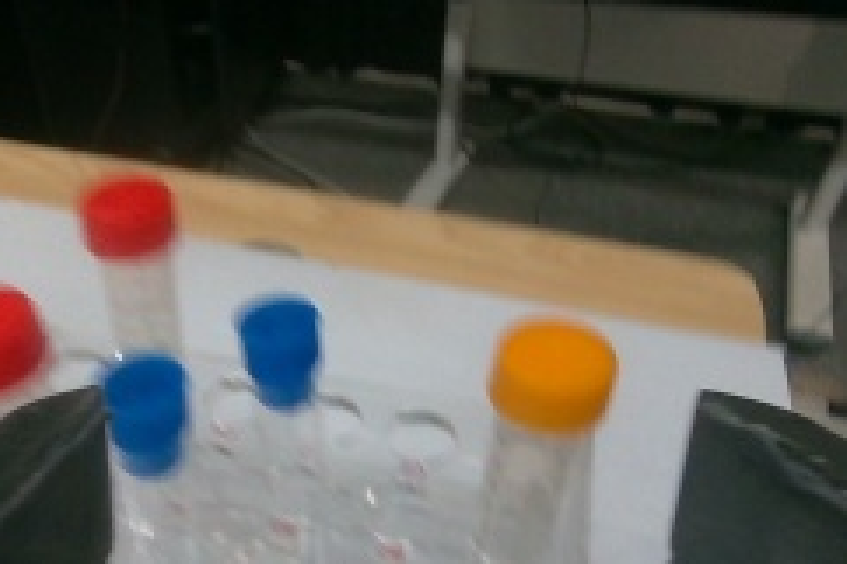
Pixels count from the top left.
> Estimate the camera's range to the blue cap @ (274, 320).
147 millimetres.
